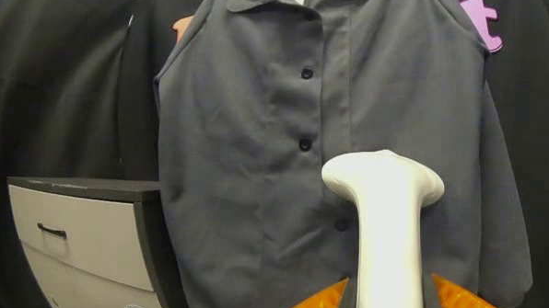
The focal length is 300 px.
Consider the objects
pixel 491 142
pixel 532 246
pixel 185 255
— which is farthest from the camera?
pixel 532 246

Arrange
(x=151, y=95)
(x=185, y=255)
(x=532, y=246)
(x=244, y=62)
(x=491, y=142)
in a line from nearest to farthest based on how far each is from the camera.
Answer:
(x=491, y=142)
(x=185, y=255)
(x=244, y=62)
(x=532, y=246)
(x=151, y=95)

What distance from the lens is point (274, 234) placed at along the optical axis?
35.8cm

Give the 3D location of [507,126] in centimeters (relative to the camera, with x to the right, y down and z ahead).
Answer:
(81.9, -12.1, 84.3)

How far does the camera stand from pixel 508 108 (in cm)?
84.4

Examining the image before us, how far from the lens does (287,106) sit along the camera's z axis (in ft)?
1.232

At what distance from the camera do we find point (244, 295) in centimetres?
35.6

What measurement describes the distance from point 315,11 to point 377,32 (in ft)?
0.302

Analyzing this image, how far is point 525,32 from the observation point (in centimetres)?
82.4

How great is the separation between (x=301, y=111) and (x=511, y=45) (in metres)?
1.077

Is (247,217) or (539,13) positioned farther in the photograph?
(539,13)

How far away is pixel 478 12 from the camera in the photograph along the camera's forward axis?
2.828 feet

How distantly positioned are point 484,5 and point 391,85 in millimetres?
1050

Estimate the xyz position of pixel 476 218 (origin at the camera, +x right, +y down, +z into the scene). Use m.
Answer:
(0.209, 0.082, 0.261)

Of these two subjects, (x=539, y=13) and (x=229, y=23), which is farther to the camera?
(x=539, y=13)

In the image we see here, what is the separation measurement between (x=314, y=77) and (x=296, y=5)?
0.130 m

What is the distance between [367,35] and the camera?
0.361 m

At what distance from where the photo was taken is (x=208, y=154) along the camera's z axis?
0.402 m

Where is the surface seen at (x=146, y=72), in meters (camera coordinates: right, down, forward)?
(-0.645, -0.417, 1.297)

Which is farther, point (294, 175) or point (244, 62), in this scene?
point (244, 62)

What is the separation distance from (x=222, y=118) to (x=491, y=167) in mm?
353

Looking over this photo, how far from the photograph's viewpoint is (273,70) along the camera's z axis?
39.1 cm

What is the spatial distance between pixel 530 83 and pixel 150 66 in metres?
1.644
